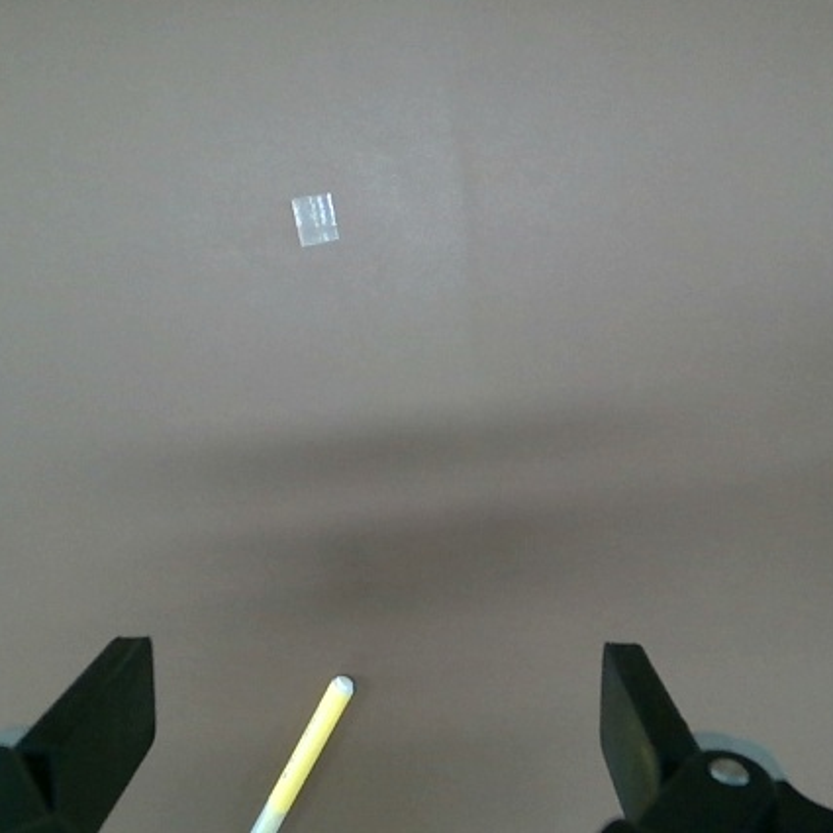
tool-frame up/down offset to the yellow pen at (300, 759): 0.218 meters down.
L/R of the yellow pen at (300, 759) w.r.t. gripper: Left.
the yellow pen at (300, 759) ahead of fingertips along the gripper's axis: 0.309 meters.
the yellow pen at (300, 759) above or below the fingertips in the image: Below.
